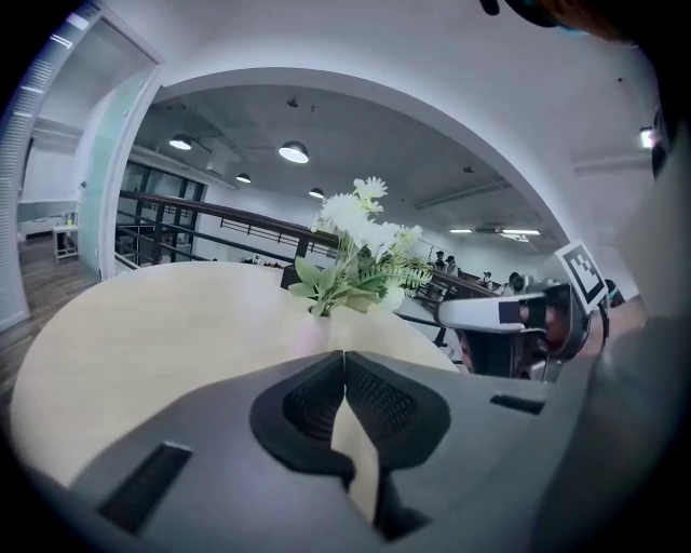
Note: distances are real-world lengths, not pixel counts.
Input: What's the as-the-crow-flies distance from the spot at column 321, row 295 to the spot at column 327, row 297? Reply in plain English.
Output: They're about 0.9 cm apart.
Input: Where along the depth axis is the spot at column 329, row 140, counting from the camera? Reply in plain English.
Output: Around 315.0 cm.
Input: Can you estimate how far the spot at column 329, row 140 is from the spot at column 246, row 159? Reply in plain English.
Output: About 322.0 cm.
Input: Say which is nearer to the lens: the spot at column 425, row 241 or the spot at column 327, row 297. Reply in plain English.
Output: The spot at column 327, row 297, I think.
